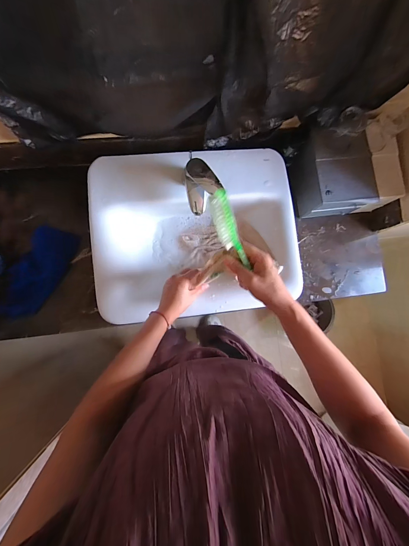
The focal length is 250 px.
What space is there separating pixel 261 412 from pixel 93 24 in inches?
22.10

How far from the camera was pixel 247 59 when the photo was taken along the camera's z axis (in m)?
0.430

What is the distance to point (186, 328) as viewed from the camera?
1341 millimetres

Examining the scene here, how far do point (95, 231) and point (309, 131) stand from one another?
2.012 ft

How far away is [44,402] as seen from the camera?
0.639 metres

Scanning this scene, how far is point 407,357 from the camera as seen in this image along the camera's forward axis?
123.8cm

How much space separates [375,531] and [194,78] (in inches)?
25.33

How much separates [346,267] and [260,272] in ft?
1.754

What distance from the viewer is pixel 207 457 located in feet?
0.714

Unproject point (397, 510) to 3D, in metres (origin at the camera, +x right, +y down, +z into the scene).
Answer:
(0.148, 0.182, 0.193)

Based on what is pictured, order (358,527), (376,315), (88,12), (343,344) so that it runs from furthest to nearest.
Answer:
1. (343,344)
2. (376,315)
3. (88,12)
4. (358,527)

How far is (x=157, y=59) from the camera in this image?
0.430m

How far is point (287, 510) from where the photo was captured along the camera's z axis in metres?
0.191

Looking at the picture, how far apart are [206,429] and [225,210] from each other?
26.6 cm

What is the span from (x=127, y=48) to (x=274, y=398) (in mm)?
555

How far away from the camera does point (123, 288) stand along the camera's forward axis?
640mm

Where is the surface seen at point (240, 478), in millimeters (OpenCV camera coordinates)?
(30, 174, 212)

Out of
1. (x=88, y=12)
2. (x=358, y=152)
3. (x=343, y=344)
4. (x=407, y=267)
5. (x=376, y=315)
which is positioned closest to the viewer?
(x=88, y=12)

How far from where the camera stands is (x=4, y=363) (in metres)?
0.803

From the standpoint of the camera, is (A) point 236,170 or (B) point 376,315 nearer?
(A) point 236,170

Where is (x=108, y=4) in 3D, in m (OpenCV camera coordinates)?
(-0.130, -0.367, 0.342)

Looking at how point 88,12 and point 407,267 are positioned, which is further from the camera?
point 407,267

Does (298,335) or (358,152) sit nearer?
(298,335)
